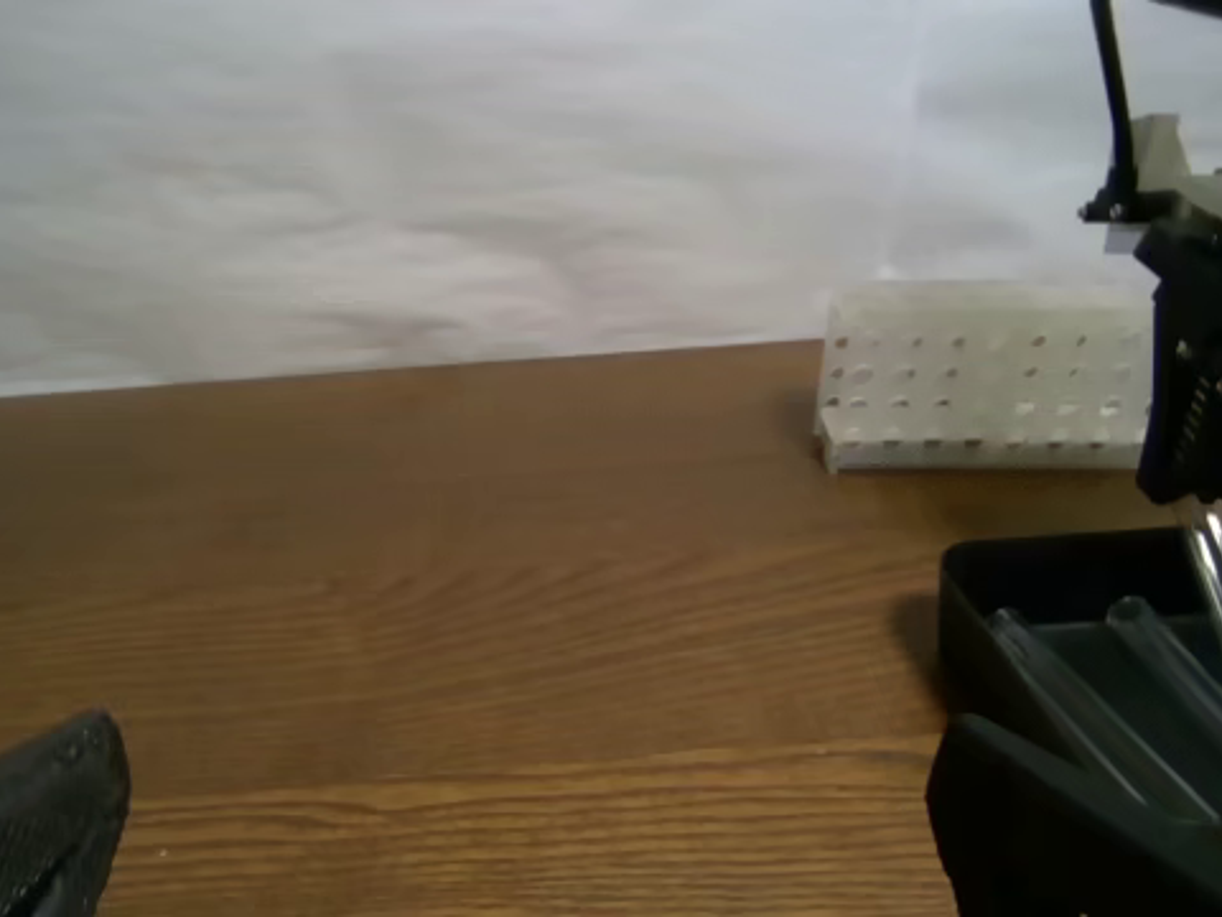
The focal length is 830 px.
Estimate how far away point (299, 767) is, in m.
0.316
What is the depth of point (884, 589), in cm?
38.2
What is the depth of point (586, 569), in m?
0.409
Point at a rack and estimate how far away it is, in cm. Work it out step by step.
Pixel: (986, 383)
Endpoints: (980, 280), (982, 466)
Apparent size = sqrt((982 - 980)^2 + (466 - 280)^2) = 186 px
True size ≈ 10.5 cm
Depth = focal length * true size / apparent size = 830 * 10.5 / 186 = 46.9 cm
